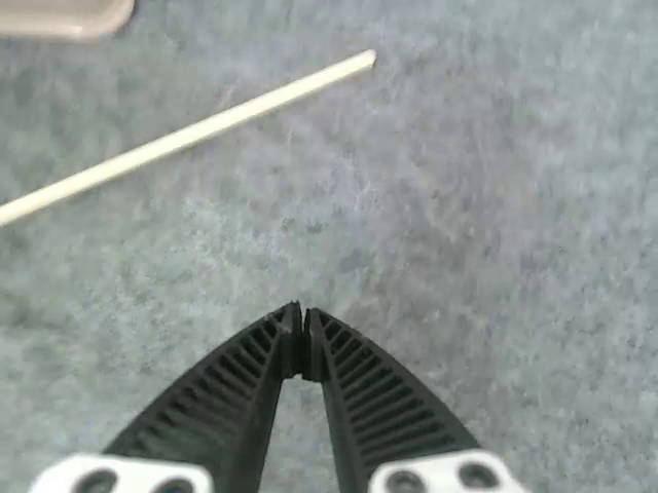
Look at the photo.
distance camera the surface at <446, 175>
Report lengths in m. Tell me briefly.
Estimated at 0.189 metres.
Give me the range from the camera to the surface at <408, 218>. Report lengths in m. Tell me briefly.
About 0.184 metres.
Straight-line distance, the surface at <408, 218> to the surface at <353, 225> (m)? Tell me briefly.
Close to 0.022 metres.
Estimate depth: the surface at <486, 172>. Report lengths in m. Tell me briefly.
About 0.191 metres from the camera.
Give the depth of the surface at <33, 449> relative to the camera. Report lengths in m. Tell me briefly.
Close to 0.154 metres.
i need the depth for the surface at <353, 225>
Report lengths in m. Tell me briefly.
I'd say 0.180 metres.
